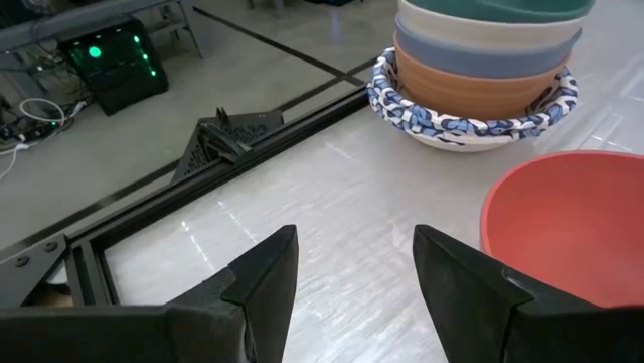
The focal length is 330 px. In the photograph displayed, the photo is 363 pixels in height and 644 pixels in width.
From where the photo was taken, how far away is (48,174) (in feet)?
4.82

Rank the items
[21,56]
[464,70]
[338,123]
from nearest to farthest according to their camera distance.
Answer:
[464,70] < [338,123] < [21,56]

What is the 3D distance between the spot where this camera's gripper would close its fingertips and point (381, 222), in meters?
0.18

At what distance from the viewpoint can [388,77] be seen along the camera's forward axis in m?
0.32

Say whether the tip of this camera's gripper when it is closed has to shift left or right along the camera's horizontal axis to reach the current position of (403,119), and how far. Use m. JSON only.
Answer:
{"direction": "right", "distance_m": 0.056}

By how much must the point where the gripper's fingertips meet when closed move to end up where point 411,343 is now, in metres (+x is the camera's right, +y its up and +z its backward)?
(0.046, -0.087, -0.103)

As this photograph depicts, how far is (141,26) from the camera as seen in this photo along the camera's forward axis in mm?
1729

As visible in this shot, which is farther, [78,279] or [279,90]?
[279,90]

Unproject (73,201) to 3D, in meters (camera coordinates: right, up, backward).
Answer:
(-1.030, -0.079, -1.323)

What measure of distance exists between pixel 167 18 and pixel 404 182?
89.47 inches

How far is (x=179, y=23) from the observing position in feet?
6.79

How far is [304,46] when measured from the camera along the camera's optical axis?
2.21 m

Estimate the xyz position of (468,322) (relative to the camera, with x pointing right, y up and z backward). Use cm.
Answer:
(3.2, -3.1, -7.2)

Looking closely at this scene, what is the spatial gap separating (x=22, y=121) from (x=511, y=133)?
92.41 inches

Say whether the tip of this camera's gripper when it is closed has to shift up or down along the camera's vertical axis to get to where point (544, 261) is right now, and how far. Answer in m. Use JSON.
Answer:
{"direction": "down", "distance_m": 0.036}

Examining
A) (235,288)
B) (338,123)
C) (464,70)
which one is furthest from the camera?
(338,123)

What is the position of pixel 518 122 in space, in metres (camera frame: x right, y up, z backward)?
(0.153, 0.047, -0.256)

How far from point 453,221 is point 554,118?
114mm

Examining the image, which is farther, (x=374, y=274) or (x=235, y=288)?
(x=374, y=274)

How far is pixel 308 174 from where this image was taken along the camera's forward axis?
13.36 inches

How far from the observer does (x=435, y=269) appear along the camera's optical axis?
88mm

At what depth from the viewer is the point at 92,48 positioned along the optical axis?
163.6 cm

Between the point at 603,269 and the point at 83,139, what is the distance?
2.06m

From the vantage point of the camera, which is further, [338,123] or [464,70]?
[338,123]

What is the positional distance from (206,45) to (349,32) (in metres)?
1.07

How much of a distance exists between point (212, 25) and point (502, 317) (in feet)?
10.52

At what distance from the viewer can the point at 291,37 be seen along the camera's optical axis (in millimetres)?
2372
